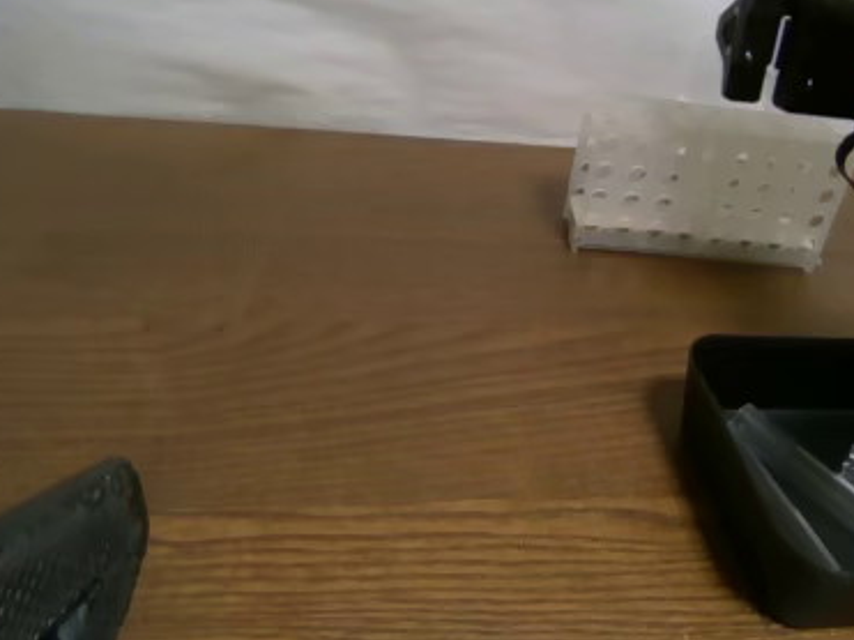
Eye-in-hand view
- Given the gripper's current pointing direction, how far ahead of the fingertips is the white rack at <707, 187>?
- 0.389 meters
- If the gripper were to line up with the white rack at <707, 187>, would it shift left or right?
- Right
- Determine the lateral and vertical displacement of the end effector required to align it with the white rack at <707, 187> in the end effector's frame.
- 0.110 meters right; 0.119 meters down
